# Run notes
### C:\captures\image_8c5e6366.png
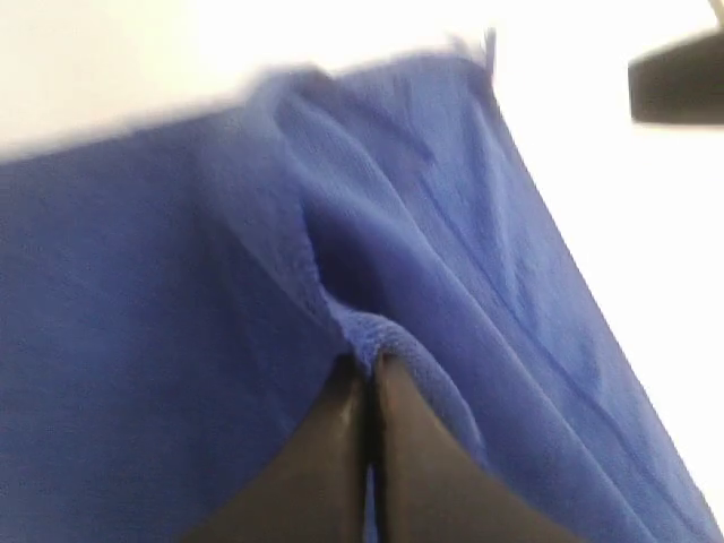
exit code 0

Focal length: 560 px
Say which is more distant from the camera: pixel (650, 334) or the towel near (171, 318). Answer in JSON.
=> {"estimate": "pixel (650, 334)"}
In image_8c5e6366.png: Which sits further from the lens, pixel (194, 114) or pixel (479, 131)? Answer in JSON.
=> {"estimate": "pixel (479, 131)"}
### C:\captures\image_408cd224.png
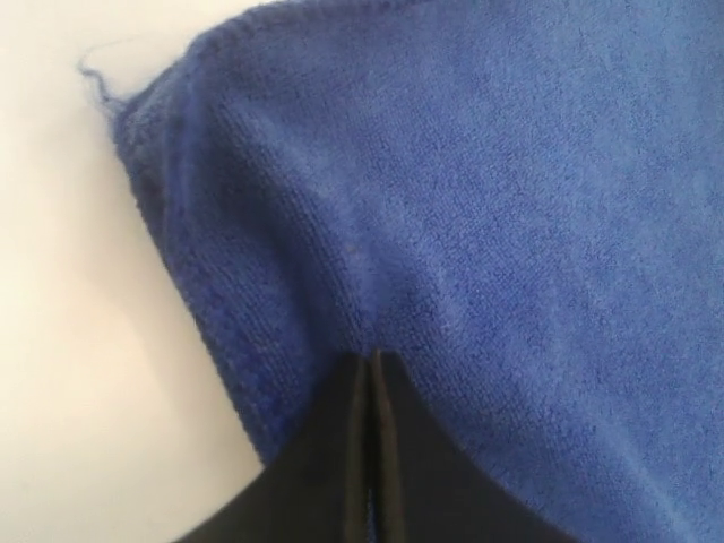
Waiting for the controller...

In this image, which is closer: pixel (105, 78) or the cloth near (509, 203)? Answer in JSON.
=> {"estimate": "pixel (105, 78)"}
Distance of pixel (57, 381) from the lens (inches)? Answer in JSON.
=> {"estimate_in": 4.4}
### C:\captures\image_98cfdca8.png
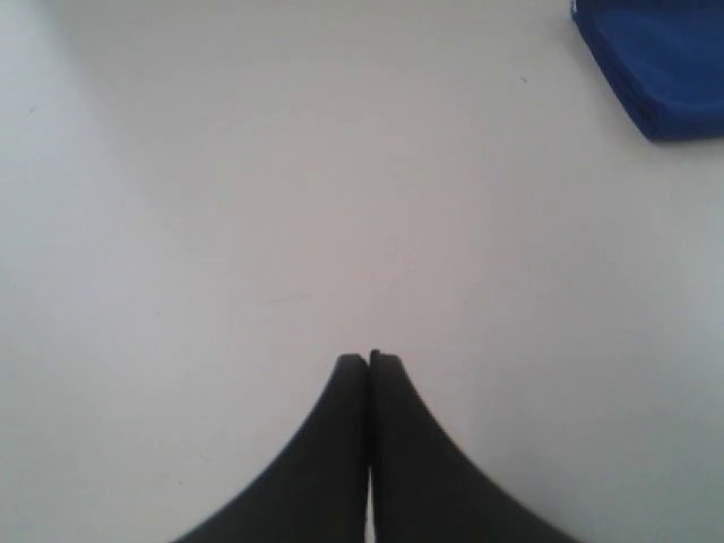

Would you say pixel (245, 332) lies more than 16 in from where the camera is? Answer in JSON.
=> {"estimate": false}
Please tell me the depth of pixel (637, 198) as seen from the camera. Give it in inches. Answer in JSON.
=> {"estimate_in": 11.7}
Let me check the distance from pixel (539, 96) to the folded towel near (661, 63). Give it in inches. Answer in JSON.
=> {"estimate_in": 3.1}
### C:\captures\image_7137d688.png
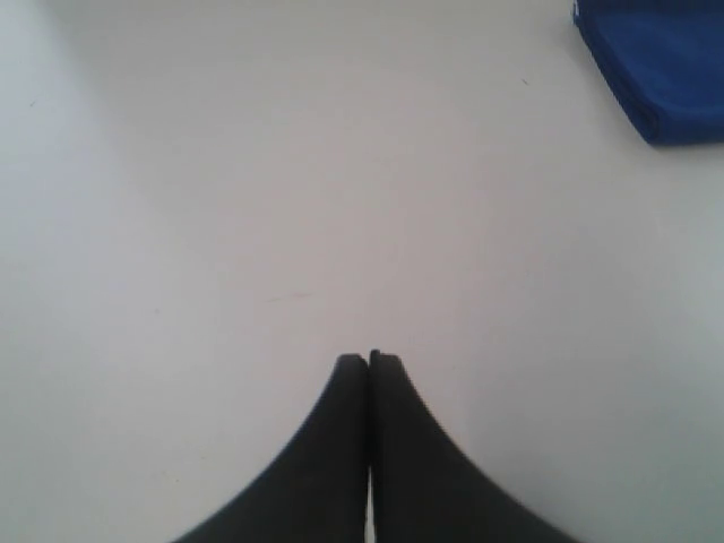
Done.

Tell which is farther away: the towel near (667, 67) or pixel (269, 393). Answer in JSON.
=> {"estimate": "towel near (667, 67)"}
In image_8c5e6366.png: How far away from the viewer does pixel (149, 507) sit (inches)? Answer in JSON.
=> {"estimate_in": 6.2}
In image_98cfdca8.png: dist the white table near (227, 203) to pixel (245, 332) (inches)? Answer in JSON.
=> {"estimate_in": 3.8}
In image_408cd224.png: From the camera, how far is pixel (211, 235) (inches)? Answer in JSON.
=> {"estimate_in": 4.5}
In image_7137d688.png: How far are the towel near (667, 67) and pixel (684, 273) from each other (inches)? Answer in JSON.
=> {"estimate_in": 6.6}
